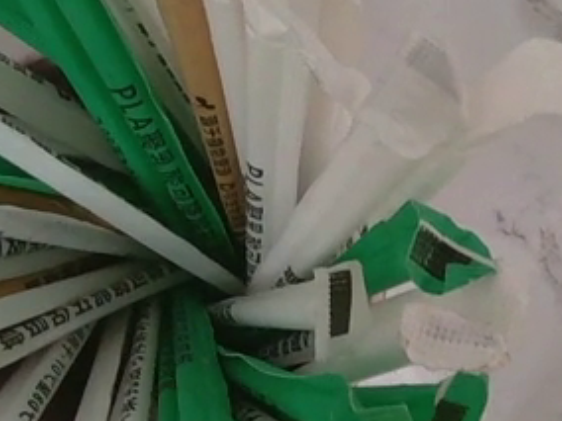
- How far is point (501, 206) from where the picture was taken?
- 12.2 in.
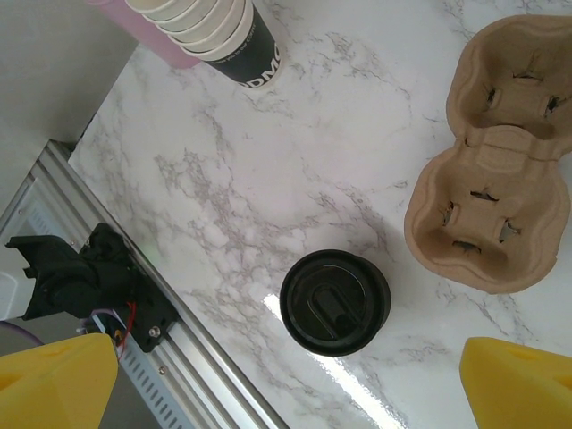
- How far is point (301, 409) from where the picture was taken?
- 14.6 in.
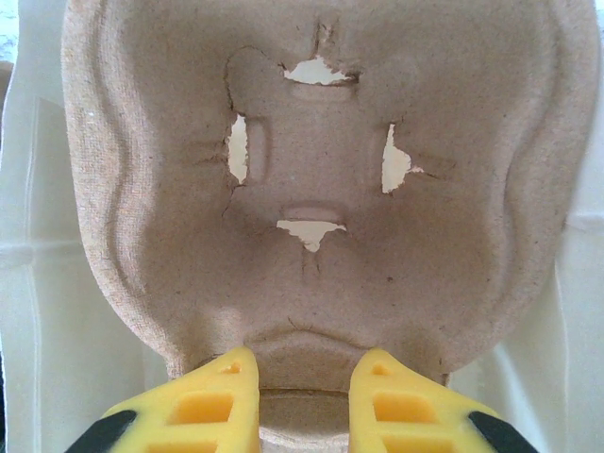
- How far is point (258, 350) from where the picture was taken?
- 3.5 in.
